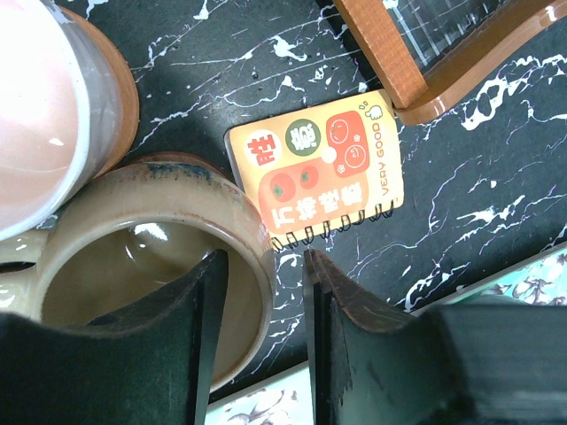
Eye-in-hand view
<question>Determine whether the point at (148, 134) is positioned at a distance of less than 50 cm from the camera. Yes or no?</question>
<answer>yes</answer>
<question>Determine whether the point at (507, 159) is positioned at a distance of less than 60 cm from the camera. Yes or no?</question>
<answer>yes</answer>
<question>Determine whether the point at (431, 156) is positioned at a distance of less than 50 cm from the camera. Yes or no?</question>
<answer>yes</answer>
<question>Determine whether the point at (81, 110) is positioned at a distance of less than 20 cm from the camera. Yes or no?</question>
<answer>yes</answer>
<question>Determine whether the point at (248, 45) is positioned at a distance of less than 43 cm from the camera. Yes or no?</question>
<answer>yes</answer>
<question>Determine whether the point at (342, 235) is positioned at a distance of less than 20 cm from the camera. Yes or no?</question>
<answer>no</answer>
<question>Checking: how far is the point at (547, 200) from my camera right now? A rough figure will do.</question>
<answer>29 cm</answer>
